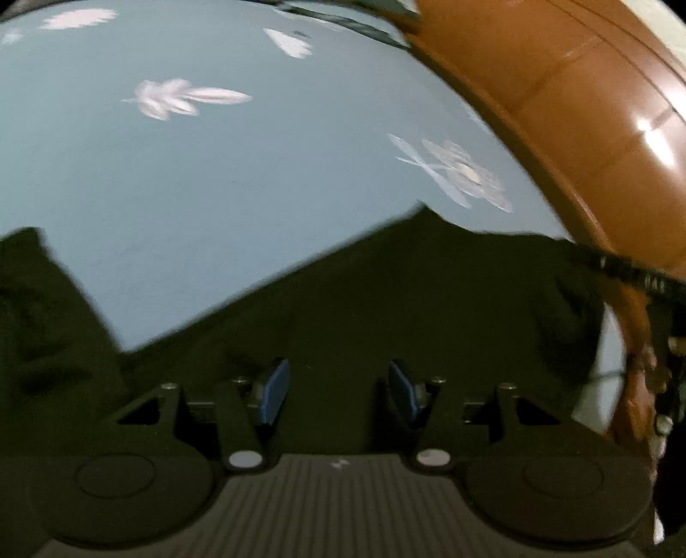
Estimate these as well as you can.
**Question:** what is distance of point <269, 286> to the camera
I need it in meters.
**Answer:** 0.176

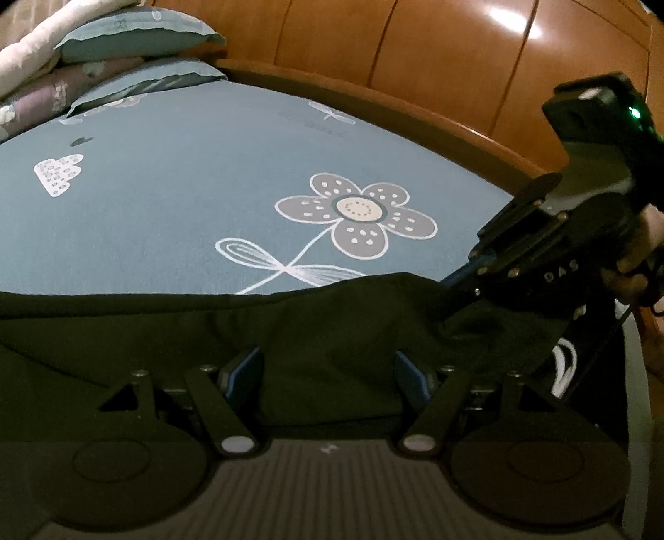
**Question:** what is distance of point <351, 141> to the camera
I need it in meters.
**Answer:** 0.456

